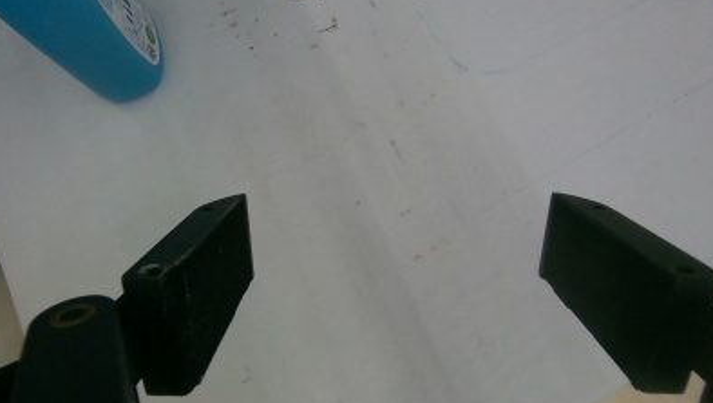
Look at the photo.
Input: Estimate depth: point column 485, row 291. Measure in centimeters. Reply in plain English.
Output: From the viewpoint of this photo, point column 485, row 291 is 22.8 centimeters away.
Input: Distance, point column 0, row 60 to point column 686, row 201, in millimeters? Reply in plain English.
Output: From point column 0, row 60 to point column 686, row 201 it is 446 millimeters.
